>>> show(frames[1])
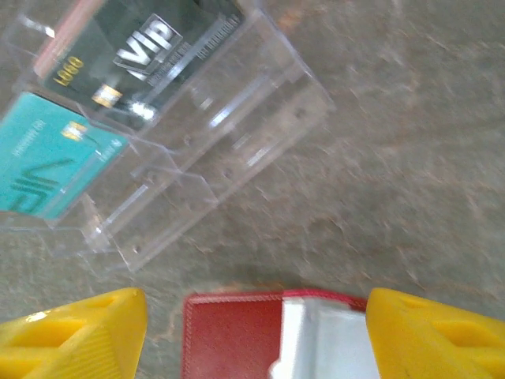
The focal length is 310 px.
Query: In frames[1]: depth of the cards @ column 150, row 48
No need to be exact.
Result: about 143 mm
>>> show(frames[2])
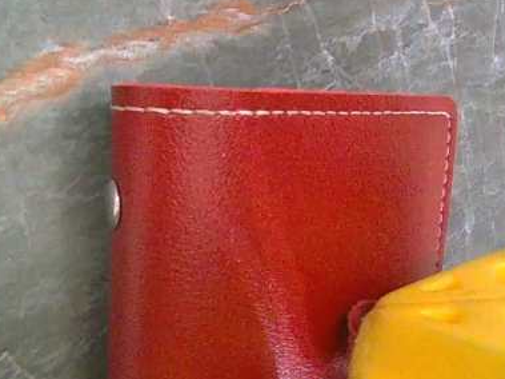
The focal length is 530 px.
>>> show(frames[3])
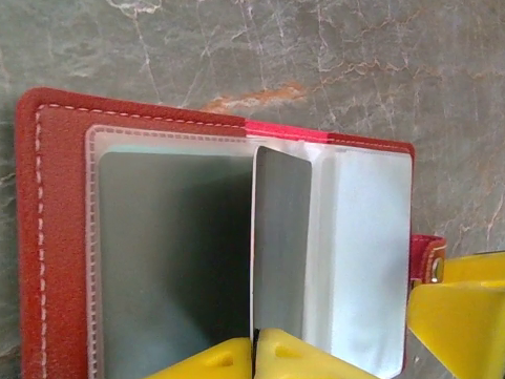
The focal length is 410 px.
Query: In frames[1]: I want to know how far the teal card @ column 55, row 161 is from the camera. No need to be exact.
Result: about 172 mm
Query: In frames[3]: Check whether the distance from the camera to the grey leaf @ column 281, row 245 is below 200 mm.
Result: yes
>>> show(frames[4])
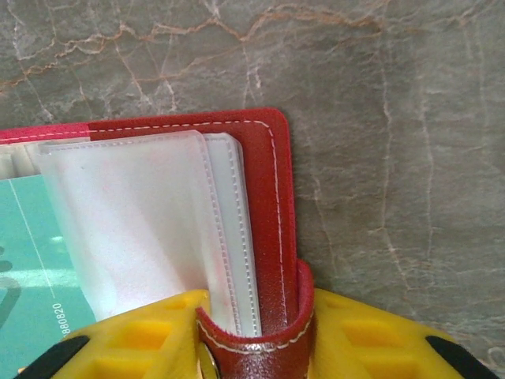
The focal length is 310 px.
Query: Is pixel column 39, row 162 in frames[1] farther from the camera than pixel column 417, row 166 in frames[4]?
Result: yes
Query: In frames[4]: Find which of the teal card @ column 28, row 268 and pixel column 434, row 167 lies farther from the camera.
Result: the teal card @ column 28, row 268
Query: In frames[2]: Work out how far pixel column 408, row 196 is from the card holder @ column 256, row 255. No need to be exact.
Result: about 38 mm
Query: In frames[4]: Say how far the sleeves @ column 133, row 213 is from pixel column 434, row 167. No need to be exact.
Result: about 78 mm
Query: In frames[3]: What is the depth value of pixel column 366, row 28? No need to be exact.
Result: about 166 mm
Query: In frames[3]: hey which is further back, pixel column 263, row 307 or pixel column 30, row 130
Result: pixel column 263, row 307
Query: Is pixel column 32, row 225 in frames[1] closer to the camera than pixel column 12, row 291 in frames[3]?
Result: no
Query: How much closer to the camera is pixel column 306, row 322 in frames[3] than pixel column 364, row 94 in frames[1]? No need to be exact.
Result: 40 mm
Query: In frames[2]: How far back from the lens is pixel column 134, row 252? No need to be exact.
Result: about 74 mm
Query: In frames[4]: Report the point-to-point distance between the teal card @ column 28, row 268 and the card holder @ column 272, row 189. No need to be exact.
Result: about 85 mm
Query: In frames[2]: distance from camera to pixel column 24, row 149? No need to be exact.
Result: about 73 mm
